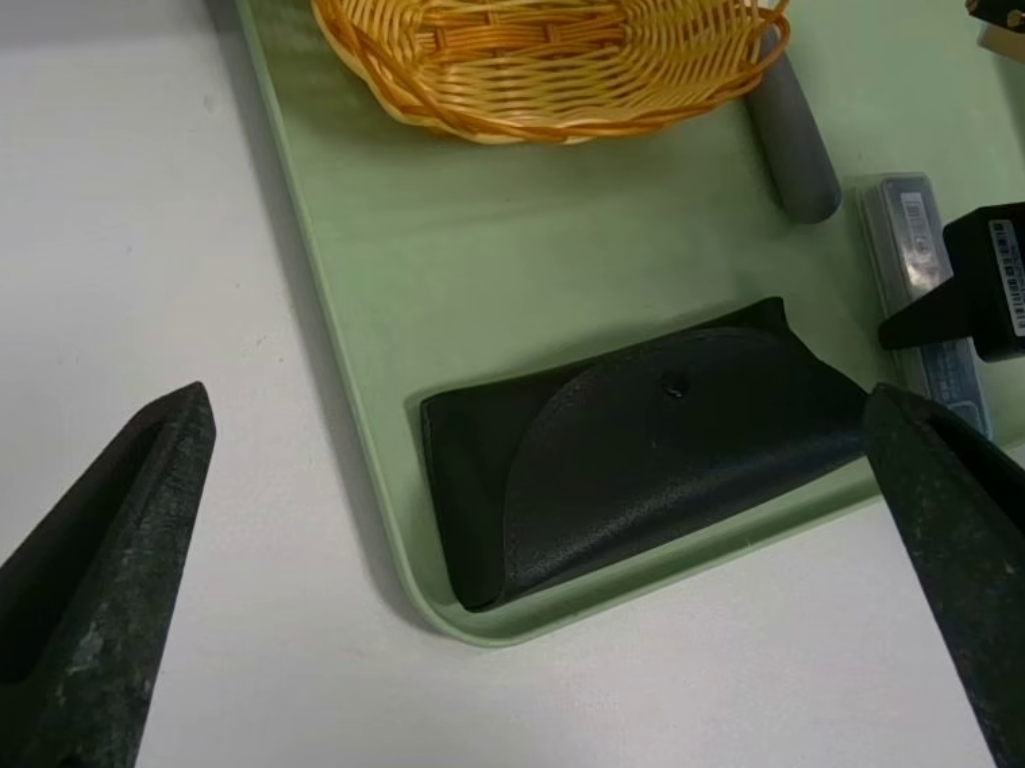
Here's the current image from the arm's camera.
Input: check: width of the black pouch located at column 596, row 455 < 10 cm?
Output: Yes.
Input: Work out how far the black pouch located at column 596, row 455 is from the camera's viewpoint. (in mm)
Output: Roughly 279 mm.
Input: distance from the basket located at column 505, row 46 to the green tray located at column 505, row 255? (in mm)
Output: Roughly 74 mm.
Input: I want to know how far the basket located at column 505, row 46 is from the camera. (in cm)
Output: Roughly 31.1 cm.
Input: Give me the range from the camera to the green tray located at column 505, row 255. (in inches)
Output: Roughly 12.5 in.
